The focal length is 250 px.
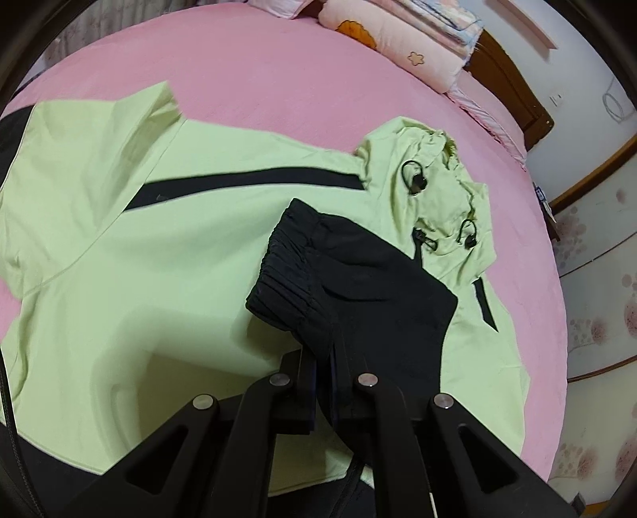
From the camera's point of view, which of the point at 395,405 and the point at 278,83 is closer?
the point at 395,405

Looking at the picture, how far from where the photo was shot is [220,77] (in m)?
0.248

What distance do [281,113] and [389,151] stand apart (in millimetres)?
138

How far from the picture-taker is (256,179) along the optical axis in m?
0.177

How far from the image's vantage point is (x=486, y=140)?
2.455 feet

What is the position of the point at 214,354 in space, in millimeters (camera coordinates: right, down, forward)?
(-59, 48, 125)

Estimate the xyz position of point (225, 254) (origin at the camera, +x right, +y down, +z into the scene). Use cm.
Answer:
(-5.7, -1.0, 14.6)

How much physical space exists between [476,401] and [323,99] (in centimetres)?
44.2

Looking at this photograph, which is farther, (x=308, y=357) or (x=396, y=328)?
(x=396, y=328)

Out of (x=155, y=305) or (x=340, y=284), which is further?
(x=340, y=284)

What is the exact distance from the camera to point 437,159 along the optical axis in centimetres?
27.2

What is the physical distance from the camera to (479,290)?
25.4 centimetres

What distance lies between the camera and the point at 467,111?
833 millimetres

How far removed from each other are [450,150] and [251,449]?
46.0cm

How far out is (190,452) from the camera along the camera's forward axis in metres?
0.041

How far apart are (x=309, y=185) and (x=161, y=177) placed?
12.0 cm

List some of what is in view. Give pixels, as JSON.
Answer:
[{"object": "wooden headboard", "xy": [513, 83]}]

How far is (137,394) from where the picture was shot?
97 millimetres
